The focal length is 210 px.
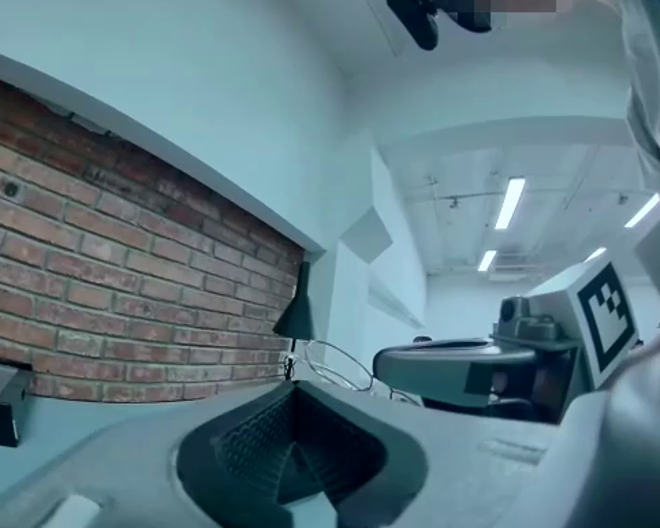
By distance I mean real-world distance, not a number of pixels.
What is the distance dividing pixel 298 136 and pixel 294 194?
0.996 feet

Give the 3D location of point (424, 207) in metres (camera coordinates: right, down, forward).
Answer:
(1.516, -0.917, 3.208)

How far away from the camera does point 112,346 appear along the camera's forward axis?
31.7 centimetres

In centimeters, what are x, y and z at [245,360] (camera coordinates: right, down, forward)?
(-31.5, 36.4, 68.3)

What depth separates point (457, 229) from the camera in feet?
12.029

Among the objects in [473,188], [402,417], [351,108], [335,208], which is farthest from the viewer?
[473,188]

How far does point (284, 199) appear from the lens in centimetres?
74.4

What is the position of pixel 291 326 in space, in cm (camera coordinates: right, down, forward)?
(-9.6, 15.8, 50.1)

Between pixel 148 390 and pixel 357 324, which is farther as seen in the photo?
pixel 357 324

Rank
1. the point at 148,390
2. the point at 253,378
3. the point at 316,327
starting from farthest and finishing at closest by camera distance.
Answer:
the point at 316,327
the point at 253,378
the point at 148,390

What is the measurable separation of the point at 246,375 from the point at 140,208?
67.5 cm

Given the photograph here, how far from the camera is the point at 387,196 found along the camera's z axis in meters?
1.222

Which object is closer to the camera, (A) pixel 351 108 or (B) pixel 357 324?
(B) pixel 357 324

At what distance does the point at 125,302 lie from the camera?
14.32 inches

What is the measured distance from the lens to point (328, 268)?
94.8 centimetres

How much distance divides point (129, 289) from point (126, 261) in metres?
0.072

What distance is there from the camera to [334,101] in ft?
4.005

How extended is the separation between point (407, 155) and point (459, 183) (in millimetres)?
1931

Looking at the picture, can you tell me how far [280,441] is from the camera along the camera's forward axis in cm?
7.9

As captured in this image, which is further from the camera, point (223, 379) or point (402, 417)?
point (223, 379)

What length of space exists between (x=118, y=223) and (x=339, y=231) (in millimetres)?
842

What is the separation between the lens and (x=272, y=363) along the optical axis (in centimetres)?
80.6

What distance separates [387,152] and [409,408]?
144.1 cm
